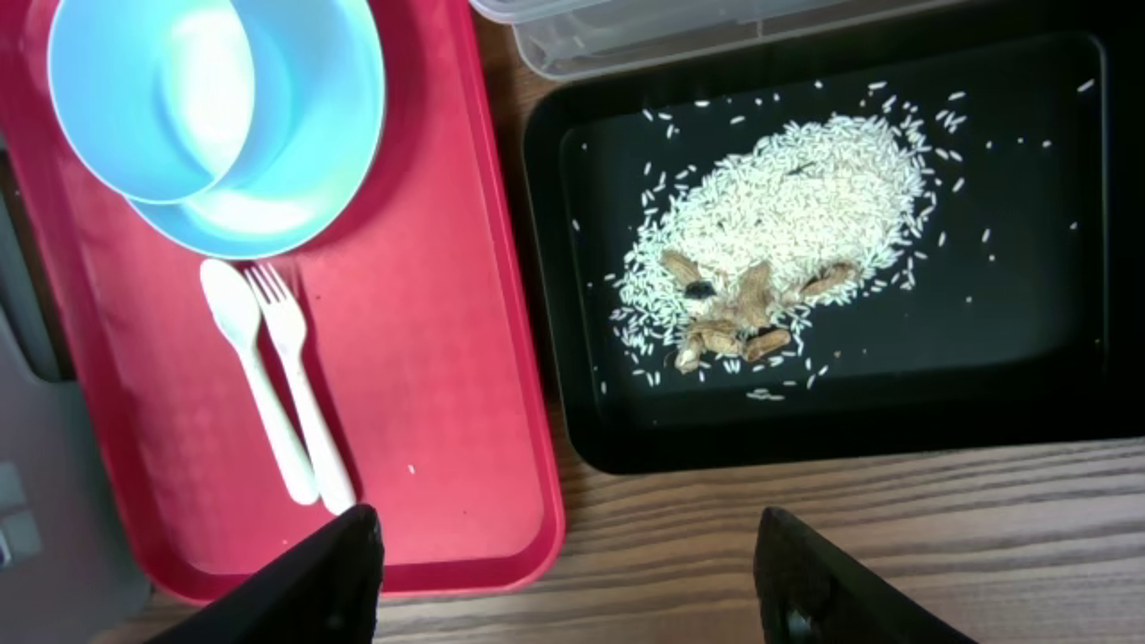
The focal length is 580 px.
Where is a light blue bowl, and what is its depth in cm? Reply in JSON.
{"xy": [149, 56], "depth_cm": 32.2}
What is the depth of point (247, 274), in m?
0.339
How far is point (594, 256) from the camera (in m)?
0.307
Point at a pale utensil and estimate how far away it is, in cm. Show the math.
Pixel: (233, 303)
Edge pixels: (214, 260), (316, 499)
Apparent size = sqrt((316 - 214)**2 + (499 - 260)**2) = 260 px
True size ~ 15.6 cm
Depth = focal length * true size / apparent size = 580 * 15.6 / 260 = 34.8 cm
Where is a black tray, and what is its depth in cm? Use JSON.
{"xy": [959, 374], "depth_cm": 28.6}
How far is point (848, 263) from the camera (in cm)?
27.8
